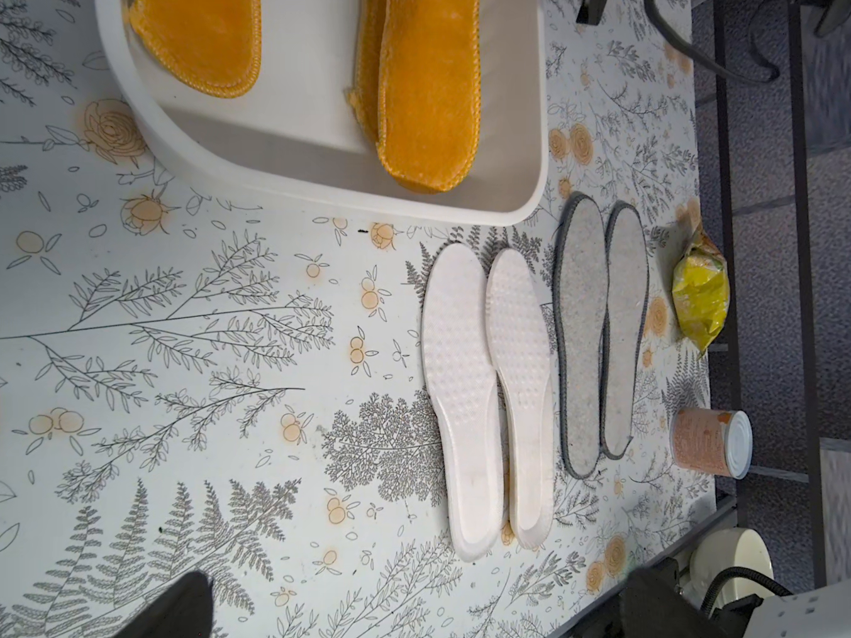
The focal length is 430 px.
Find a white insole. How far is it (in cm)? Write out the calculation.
Pixel: (516, 333)
Endpoints: (505, 250), (543, 541)
Size in the image = √((543 - 505)² + (541 - 250)²) = 293 px
True size ≈ 23.6 cm
Distance = focal length · true size / size in the image = 430 · 23.6 / 293 = 34.6 cm
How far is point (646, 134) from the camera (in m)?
0.509
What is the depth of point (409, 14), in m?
0.271
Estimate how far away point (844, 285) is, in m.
0.533
